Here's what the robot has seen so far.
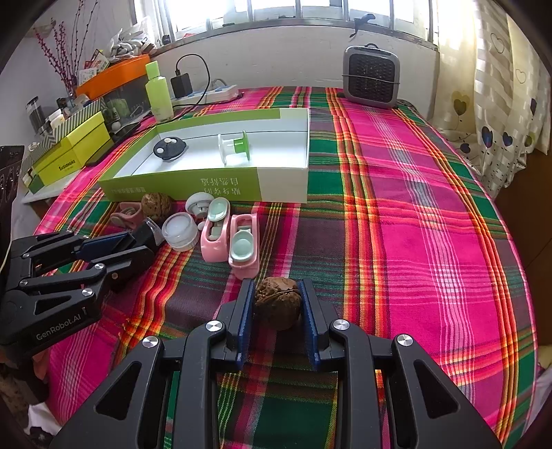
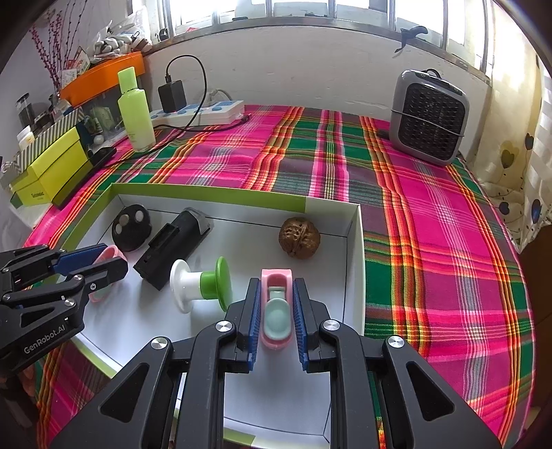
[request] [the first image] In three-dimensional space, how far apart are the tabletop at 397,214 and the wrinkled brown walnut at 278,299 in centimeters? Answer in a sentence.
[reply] The distance separating the tabletop at 397,214 and the wrinkled brown walnut at 278,299 is roughly 12.7 cm.
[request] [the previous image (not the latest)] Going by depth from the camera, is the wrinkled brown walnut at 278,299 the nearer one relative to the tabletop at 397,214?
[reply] Yes.
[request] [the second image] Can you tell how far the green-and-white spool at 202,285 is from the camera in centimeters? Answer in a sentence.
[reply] The green-and-white spool at 202,285 sits 11.2 cm from the camera.
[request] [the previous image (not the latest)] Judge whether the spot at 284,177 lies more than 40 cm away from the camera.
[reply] No.
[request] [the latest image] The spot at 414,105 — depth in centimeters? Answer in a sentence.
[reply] The photo places the spot at 414,105 at a depth of 20.2 cm.
